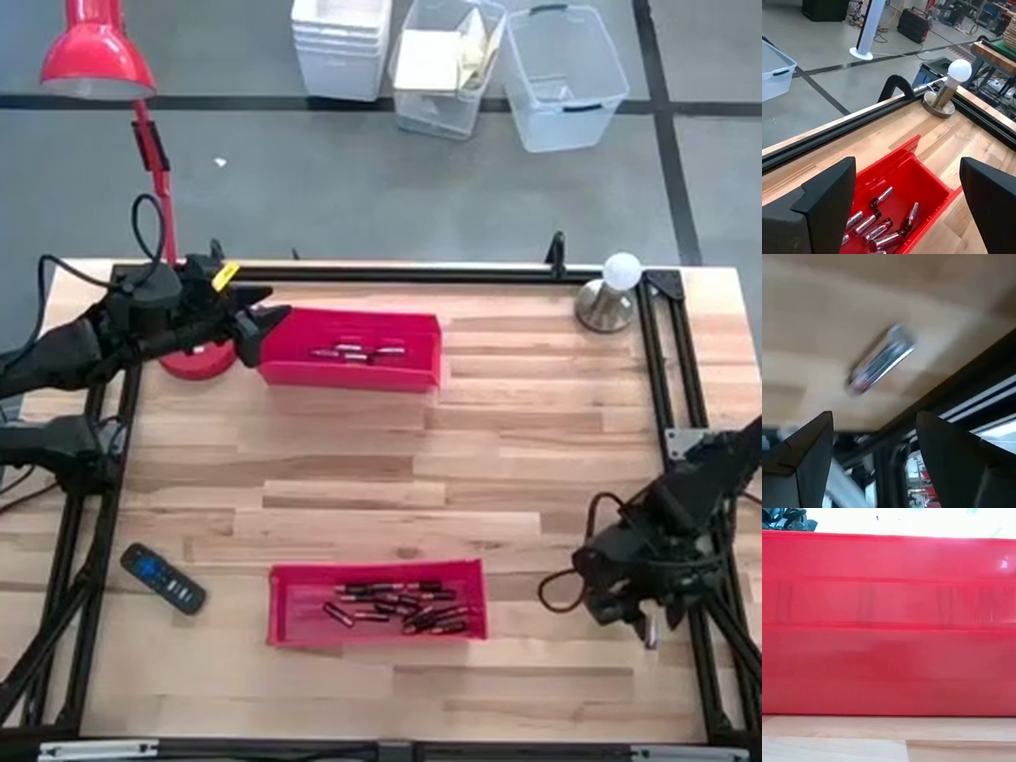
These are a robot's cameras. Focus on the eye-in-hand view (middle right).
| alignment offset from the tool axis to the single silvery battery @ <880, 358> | 0.2 cm right, 2.3 cm up |
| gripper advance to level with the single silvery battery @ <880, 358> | 2.5 cm |
